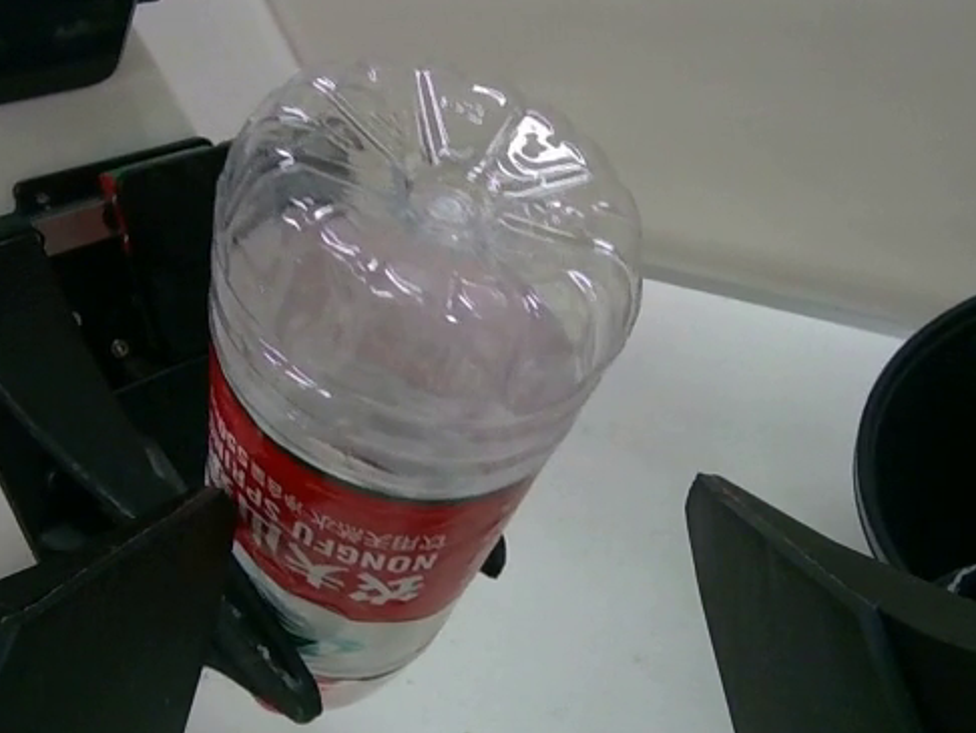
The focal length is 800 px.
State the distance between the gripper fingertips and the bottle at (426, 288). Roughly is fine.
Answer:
Approx. 2 inches
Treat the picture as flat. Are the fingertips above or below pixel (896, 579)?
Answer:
Above
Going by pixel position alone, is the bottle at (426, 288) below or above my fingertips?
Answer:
Above
